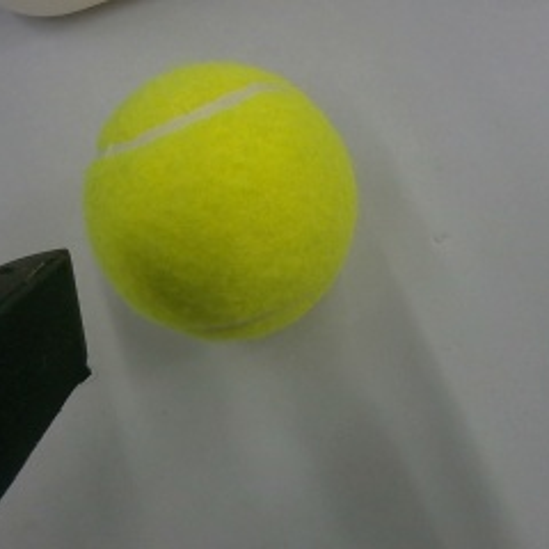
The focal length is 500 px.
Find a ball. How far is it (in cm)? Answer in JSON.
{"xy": [220, 200], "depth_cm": 9.5}
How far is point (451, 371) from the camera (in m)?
0.148
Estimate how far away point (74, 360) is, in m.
0.086
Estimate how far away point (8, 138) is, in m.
0.172
